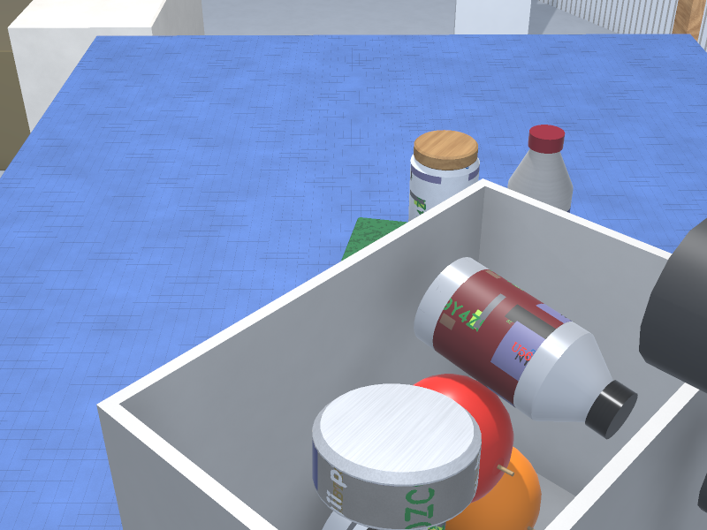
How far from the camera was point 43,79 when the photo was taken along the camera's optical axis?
1698 mm

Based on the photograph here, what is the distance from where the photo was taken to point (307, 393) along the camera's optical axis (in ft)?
1.763

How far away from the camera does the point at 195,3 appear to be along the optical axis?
2.101 meters

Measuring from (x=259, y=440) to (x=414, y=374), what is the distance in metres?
0.145

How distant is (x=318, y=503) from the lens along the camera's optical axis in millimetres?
595

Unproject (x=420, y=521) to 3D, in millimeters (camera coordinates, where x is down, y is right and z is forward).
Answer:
(121, 32, 432)

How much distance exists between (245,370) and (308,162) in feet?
2.119

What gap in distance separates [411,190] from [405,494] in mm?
537

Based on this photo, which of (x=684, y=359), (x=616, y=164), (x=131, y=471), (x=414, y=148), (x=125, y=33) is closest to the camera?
(x=684, y=359)

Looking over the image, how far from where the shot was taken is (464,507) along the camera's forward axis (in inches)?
17.60

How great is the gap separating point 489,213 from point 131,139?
2.227 feet

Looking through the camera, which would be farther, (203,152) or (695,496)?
(203,152)

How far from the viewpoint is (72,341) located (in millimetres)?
817

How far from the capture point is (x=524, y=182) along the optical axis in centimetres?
79.1

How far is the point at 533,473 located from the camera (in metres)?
0.595

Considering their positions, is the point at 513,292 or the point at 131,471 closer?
the point at 131,471

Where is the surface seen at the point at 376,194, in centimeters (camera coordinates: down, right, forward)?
(-8.0, 2.6, 103.8)
